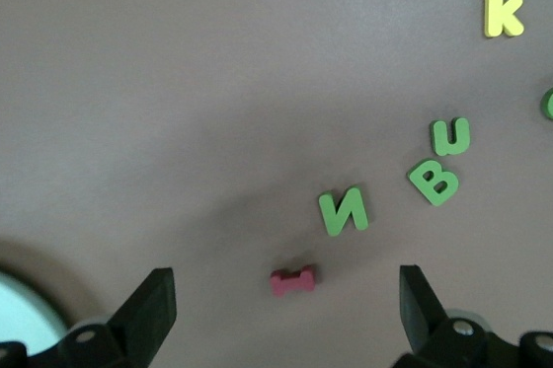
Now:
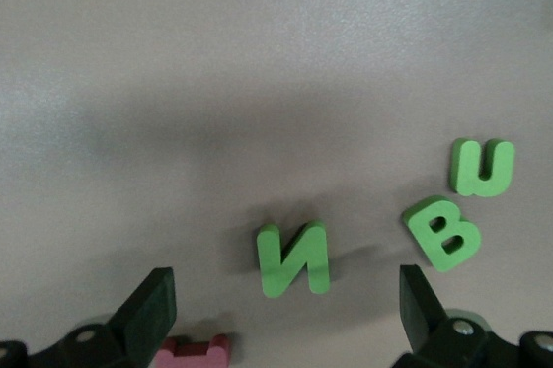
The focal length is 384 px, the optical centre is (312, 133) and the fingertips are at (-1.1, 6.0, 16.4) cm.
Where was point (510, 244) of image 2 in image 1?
[479, 182]
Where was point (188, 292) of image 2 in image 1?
[281, 240]
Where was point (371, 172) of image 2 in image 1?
[382, 149]
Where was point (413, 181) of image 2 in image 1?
[409, 151]
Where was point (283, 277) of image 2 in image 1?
[339, 223]
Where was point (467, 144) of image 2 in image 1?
[437, 123]
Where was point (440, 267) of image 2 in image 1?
[436, 203]
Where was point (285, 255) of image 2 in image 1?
[337, 208]
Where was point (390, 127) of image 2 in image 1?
[389, 120]
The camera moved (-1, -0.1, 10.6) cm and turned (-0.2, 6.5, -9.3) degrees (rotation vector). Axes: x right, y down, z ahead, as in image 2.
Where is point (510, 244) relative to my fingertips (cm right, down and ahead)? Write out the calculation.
Same point in image 1: (479, 182)
Lens distortion: small
Corrected for the turn = (479, 182) rotated by (0.2, -6.5, 9.3) degrees = (420, 201)
Disparity in x = 420 - 510 = -90 px
Pixels from centre = 420 - 312 = 108 px
Depth = (focal length * move right - pixels from centre * move ahead) / disparity = (384 * (-1) - 108 * 10.6) / (-90) = (-384 - 1144.8) / (-90) = -1528.8 / (-90) = 17.0 cm
Right of the camera = (x - centre x) * depth / focal length = (510 - 312) * 17.0 / 384 = 8.8 cm
Down from the camera = (y - centre y) * depth / focal length = (244 - 133) * 17.0 / 384 = 4.9 cm
Offset = (right, down, depth) - fingertips = (8.8, 4.9, 17.0) - (-1.1, 6.0, 16.4) = (9.9, -1.1, 0.6) cm
If I closed now, would that point be between the fingertips? no
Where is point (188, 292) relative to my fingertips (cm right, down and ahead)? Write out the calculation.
Same point in image 1: (281, 240)
Lens distortion: small
Corrected for the turn = (281, 240) rotated by (0.2, -6.5, 9.3) degrees = (220, 230)
Disparity in y = 230 - 292 = -62 px
Pixels from centre = 230 - 133 = 97 px
Depth = (focal length * move down - pixels from centre * move ahead) / disparity = (384 * (-0.1) - 97 * 10.6) / (-62) = (-38.4 - 1028.2) / (-62) = -1066.6 / (-62) = 17.2 cm
Right of the camera = (x - centre x) * depth / focal length = (188 - 312) * 17.2 / 384 = -5.6 cm
Down from the camera = (y - centre y) * depth / focal length = (292 - 133) * 17.2 / 384 = 7.1 cm
Offset = (right, down, depth) - fingertips = (-5.6, 7.1, 17.2) - (-1.1, 6.0, 16.4) = (-4.5, 1.1, 0.8) cm
If I closed now, would that point be between the fingertips? maybe
